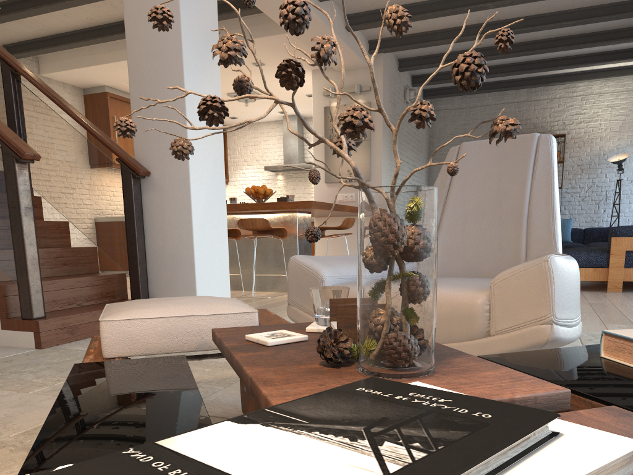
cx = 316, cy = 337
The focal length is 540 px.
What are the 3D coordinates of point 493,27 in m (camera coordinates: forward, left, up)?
(6.40, -2.10, 3.69)

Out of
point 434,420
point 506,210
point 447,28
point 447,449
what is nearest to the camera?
point 447,449

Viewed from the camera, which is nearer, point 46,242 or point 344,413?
point 344,413

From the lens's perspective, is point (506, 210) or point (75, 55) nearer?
point (506, 210)

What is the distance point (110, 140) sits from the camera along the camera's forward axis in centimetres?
372

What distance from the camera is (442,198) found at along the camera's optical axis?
94.2 inches

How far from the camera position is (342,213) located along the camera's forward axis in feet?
21.2

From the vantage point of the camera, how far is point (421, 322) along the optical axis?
777mm

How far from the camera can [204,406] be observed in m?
0.91

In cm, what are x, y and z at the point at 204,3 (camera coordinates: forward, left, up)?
(363, 75, 225)

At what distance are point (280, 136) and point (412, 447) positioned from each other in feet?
36.1

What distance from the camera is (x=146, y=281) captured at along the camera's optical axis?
151 inches

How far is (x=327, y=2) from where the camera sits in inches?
220

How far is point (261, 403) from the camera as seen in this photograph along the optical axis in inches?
30.0

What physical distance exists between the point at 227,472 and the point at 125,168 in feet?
12.3

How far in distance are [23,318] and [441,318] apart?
2428mm

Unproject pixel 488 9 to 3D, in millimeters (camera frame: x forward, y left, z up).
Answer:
(6016, -1922, 3664)

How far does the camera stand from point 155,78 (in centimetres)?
354

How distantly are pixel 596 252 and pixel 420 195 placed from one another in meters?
5.29

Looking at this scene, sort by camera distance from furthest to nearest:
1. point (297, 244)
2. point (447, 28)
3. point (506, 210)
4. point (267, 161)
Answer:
1. point (267, 161)
2. point (447, 28)
3. point (297, 244)
4. point (506, 210)

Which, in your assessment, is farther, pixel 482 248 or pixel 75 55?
pixel 75 55

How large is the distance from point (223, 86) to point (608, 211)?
6699 mm

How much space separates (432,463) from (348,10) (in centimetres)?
676
